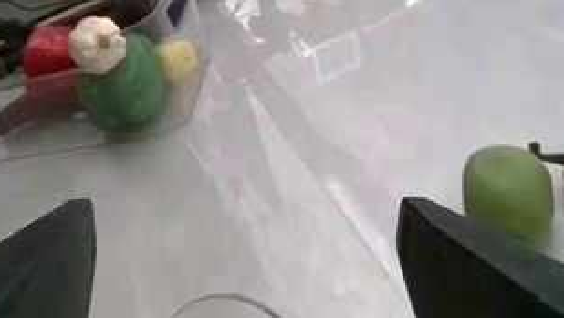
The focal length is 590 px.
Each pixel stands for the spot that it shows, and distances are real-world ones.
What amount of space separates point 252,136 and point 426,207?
0.372 meters

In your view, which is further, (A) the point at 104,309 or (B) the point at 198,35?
(B) the point at 198,35

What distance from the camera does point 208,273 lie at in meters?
0.375

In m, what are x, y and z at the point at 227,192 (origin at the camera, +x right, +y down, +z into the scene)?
(-0.041, 0.024, 0.430)

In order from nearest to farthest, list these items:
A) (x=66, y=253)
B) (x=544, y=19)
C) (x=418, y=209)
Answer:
1. (x=66, y=253)
2. (x=418, y=209)
3. (x=544, y=19)

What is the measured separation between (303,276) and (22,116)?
309 mm

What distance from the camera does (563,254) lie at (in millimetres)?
331

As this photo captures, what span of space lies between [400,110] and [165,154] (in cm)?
18.8

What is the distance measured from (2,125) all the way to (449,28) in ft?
1.333

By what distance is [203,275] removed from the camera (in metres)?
0.374

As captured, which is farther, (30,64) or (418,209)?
(30,64)

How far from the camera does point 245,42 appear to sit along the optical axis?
59.8 cm

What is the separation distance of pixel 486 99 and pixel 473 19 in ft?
0.377

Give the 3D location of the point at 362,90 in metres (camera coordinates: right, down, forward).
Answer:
(0.062, -0.055, 0.484)

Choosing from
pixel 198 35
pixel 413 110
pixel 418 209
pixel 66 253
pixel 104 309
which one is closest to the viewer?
pixel 66 253

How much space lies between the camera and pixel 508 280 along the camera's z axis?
81mm

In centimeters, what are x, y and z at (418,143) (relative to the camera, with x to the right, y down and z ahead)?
(9.1, -1.1, 42.1)

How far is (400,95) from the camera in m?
0.468

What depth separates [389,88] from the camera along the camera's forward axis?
0.478 metres

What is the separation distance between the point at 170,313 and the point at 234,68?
0.902 ft

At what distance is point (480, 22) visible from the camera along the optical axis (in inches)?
20.40

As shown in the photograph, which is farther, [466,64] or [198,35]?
[198,35]

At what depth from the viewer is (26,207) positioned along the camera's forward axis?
0.474 meters
